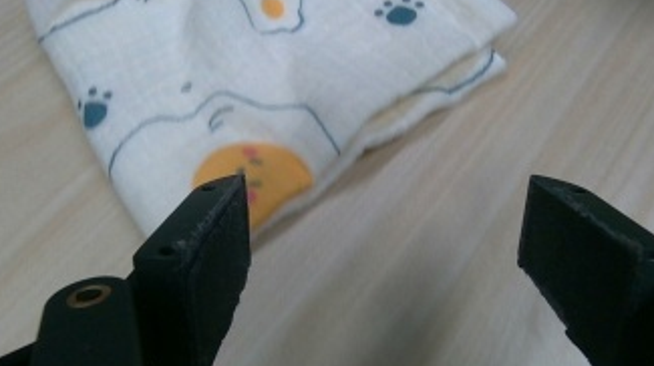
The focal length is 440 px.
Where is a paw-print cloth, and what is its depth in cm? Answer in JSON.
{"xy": [254, 51], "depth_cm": 16.1}
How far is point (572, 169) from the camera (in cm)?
15.0
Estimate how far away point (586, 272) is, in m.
0.078
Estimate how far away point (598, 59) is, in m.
0.171
